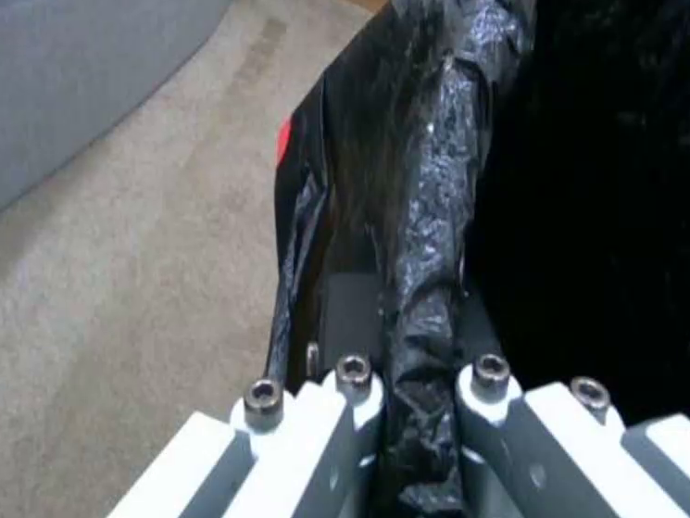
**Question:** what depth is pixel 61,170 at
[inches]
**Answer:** Roughly 23.8 in.

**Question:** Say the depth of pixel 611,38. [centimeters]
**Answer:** 15.8 cm or so.

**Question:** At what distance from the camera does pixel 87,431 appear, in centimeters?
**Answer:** The depth is 43.6 cm.

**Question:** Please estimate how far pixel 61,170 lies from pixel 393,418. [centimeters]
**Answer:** 65.2 cm

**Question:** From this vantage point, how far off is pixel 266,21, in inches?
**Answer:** Estimated at 38.7 in.

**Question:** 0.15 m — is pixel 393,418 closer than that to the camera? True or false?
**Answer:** True

